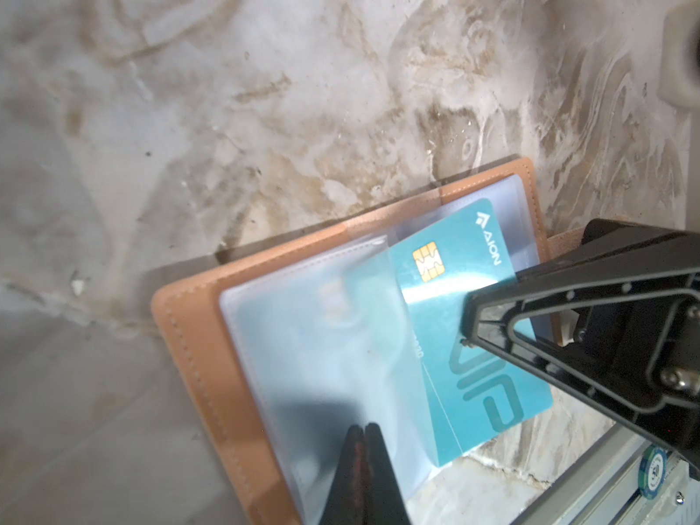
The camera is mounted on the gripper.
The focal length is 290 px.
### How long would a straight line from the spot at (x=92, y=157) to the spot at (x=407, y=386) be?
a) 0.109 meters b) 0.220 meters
a

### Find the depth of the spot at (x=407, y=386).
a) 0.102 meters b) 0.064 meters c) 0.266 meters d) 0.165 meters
a

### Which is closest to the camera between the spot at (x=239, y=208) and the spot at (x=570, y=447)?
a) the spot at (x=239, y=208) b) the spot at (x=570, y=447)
a

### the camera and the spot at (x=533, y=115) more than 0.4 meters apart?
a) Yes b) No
b

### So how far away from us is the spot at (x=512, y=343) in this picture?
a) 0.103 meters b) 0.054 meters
a

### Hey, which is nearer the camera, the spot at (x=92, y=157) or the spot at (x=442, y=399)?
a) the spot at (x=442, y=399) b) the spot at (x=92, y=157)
b

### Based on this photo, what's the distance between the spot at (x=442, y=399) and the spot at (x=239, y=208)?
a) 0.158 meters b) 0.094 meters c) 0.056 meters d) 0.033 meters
b

